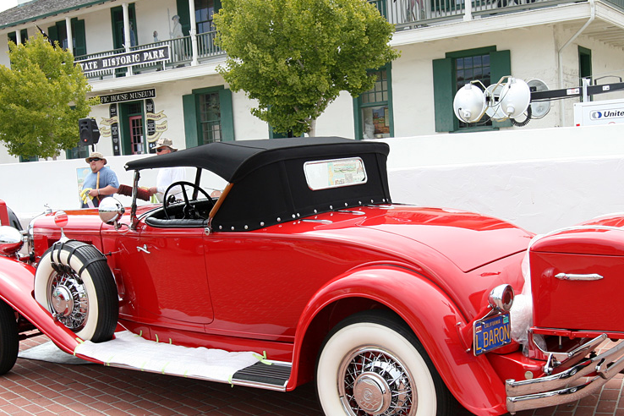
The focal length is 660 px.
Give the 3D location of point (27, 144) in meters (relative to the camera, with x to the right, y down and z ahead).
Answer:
(-9.04, -2.02, 21.12)

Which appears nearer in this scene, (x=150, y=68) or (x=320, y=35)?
(x=320, y=35)

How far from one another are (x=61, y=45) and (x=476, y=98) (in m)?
19.5

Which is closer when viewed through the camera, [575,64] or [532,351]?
[532,351]

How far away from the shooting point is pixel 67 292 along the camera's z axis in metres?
4.93

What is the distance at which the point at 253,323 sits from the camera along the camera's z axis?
409cm

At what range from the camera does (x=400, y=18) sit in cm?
1721

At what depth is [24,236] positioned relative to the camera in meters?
6.01

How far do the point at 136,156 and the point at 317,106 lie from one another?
14.9 ft

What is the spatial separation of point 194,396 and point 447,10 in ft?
47.4

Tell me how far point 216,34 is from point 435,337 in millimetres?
18341

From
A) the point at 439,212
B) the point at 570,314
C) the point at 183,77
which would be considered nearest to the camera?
the point at 570,314

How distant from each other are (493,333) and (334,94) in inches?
456

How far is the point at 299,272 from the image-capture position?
3.82 m

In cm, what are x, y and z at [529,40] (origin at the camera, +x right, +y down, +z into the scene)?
(521, -401, 1584)

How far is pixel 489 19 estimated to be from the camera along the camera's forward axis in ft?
50.9

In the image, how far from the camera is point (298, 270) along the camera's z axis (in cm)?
383

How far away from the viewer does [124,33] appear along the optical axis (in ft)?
76.6

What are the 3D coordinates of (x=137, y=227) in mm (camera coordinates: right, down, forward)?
(-1266, 145, 4790)

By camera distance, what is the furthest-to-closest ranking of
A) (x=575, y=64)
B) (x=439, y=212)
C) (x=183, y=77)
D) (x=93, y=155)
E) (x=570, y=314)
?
1. (x=183, y=77)
2. (x=575, y=64)
3. (x=93, y=155)
4. (x=439, y=212)
5. (x=570, y=314)

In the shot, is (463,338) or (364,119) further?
(364,119)

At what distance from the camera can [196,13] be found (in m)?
22.4

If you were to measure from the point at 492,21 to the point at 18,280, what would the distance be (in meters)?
13.1
